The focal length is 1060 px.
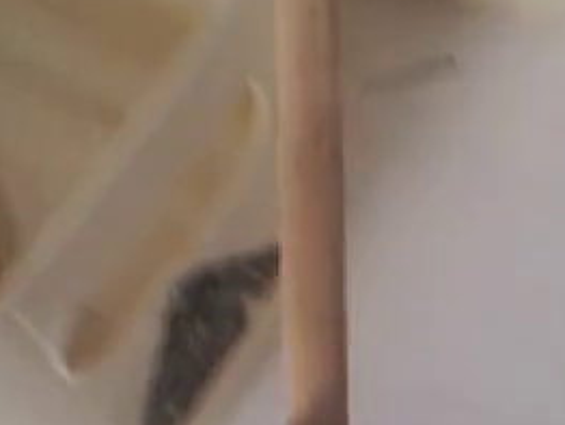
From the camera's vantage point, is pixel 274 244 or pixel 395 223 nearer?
pixel 274 244

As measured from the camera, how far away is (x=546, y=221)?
35.3 cm

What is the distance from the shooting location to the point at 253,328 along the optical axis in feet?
1.07

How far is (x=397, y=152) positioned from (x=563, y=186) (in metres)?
0.06

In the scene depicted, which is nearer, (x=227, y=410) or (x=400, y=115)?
(x=227, y=410)

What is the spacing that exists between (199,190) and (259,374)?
0.10 m

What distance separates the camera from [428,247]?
1.171 feet

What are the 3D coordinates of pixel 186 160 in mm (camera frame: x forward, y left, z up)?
(240, 22, 12)

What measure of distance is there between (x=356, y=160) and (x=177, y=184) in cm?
14.6

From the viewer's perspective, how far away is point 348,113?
0.39 metres

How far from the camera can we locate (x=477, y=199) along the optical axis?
1.191ft

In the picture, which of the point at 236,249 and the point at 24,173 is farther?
the point at 24,173

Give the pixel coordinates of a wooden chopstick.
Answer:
(309,180)

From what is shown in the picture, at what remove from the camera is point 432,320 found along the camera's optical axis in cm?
34.3

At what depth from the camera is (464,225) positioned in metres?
0.36

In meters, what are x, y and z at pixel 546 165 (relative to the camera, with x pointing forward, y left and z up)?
(0.365, -0.091, 0.016)

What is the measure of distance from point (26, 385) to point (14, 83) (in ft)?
0.69

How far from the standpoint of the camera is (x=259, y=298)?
12.60 inches
